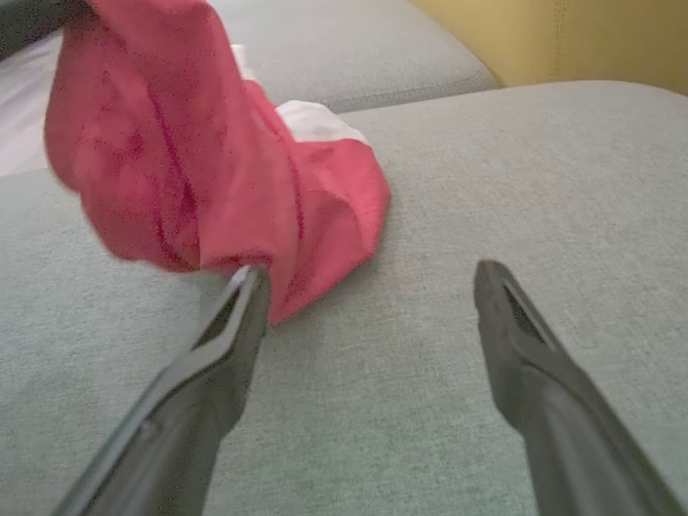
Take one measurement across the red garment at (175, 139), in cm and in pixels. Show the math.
Actual size ≈ 14.1 cm
Edges: (63, 36), (332, 284)
Size in the image = sqrt((332 - 63)^2 + (284 - 36)^2) = 366 px
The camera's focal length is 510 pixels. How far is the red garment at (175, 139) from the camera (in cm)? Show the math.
Depth = focal length * actual size / size in the image = 510 * 14.1 / 366 = 19.6 cm
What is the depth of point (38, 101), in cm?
203.6
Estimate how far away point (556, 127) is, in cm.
37.6
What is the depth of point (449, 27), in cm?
90.3
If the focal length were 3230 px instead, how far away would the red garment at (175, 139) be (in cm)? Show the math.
Depth = focal length * actual size / size in the image = 3230 * 14.1 / 366 = 124.4 cm
